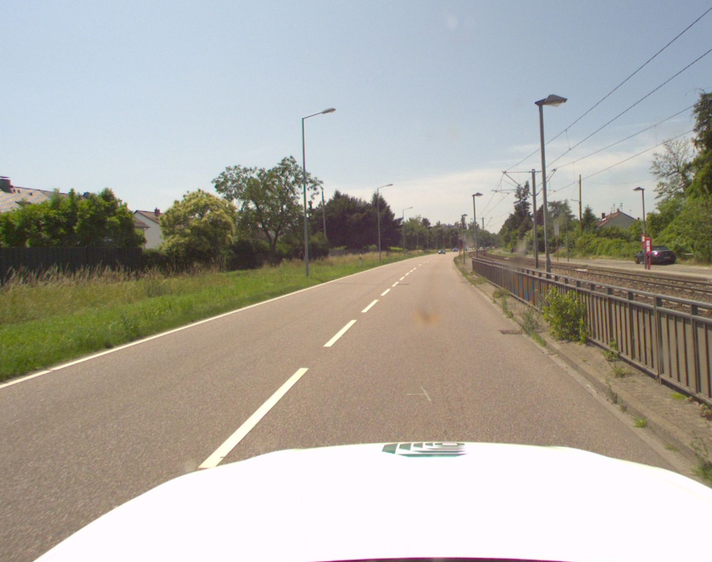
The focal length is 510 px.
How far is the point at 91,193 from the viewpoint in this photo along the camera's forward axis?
3866cm

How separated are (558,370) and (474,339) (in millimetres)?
2345

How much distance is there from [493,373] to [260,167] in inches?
1623

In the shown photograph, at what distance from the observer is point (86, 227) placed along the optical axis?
39067 millimetres

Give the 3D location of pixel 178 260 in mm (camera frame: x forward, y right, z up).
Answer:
(37051, -12076, 1471)

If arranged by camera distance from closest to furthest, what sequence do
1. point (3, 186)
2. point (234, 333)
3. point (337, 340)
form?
point (337, 340)
point (234, 333)
point (3, 186)

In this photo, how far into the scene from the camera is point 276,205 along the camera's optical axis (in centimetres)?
4515

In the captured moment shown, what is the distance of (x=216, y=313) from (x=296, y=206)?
1323 inches

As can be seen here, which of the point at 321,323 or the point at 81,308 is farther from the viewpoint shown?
the point at 81,308

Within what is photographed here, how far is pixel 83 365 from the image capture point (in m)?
7.63

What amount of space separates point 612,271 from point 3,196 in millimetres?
63979

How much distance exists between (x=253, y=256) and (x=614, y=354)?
4509 cm

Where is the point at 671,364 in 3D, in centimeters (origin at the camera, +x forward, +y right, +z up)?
(474, 315, -82)

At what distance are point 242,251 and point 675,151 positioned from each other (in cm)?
5008

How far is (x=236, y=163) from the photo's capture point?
46.1 metres

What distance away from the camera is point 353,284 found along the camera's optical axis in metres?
22.5

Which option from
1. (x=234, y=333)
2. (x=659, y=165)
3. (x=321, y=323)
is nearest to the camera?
(x=234, y=333)

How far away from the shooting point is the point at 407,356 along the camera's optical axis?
7.14m

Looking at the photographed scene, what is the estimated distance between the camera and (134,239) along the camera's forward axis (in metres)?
39.9

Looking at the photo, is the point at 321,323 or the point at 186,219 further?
the point at 186,219

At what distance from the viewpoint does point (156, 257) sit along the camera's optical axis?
34.6 meters

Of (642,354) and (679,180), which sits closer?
(642,354)

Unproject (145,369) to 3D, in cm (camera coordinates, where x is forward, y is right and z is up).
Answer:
(714, -271, -113)
